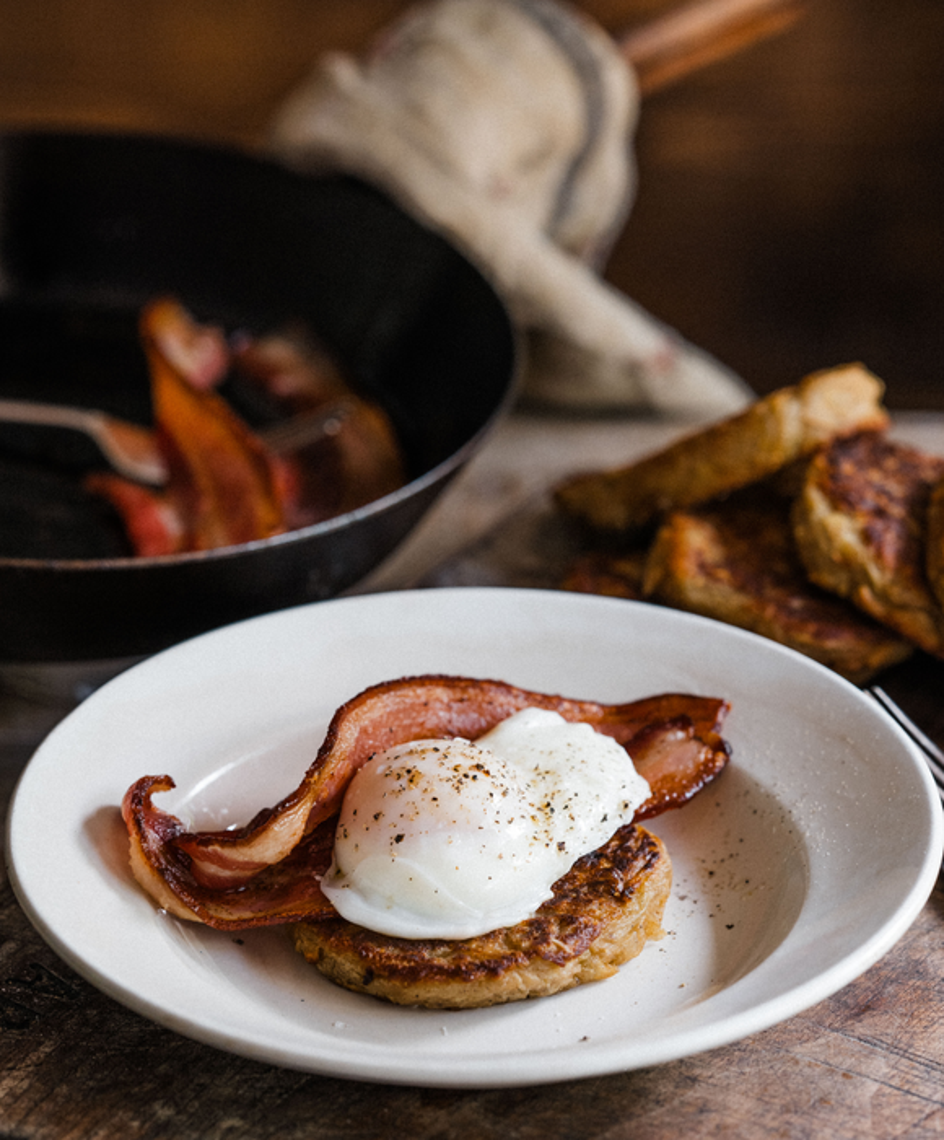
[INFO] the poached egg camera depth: 398 millimeters.
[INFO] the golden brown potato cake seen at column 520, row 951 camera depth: 382 millimeters.
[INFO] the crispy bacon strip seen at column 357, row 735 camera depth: 424 millimeters.
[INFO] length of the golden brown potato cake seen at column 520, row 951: 74 millimeters.
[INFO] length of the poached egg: 74 millimeters.
